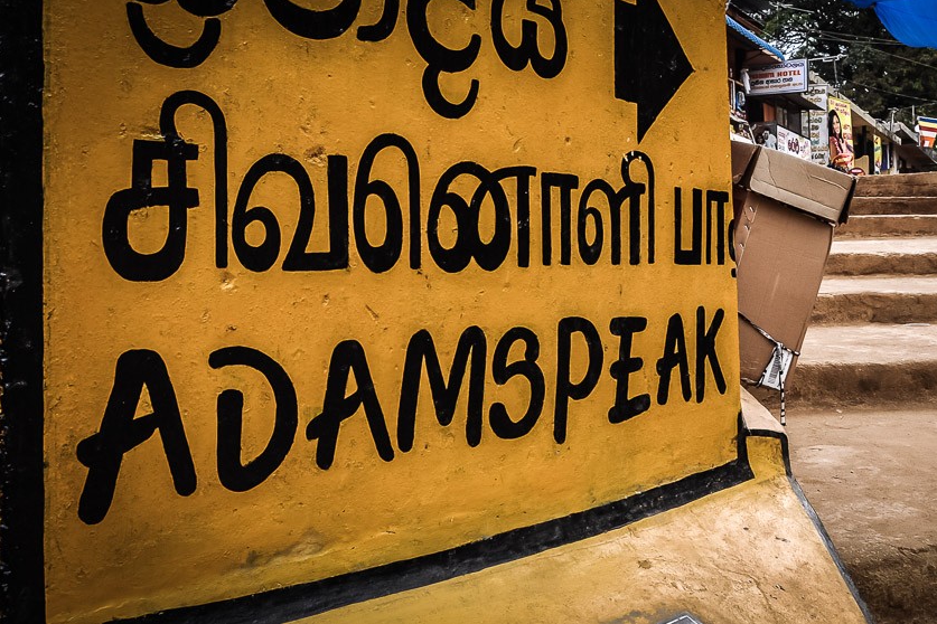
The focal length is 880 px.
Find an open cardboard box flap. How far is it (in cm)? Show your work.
Pixel: (794, 181)
Edge pixels: (731, 156), (849, 204)
Size in pixels = √((849 − 731)² + (204 − 156)²) = 127 px
Real size ≈ 41.2 cm
Depth = focal length × real size / size in pixels = 880 × 41.2 / 127 = 285.5 cm
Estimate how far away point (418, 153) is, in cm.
220.5
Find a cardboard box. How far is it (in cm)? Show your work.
Pixel: (780, 253)
Edge pixels: (767, 385), (792, 157)
Size in pixels = √((792 − 767)² + (385 − 157)²) = 229 px
Real size ≈ 75.8 cm
Depth = focal length × real size / size in pixels = 880 × 75.8 / 229 = 291.3 cm
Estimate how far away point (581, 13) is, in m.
2.404
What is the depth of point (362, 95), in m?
2.152
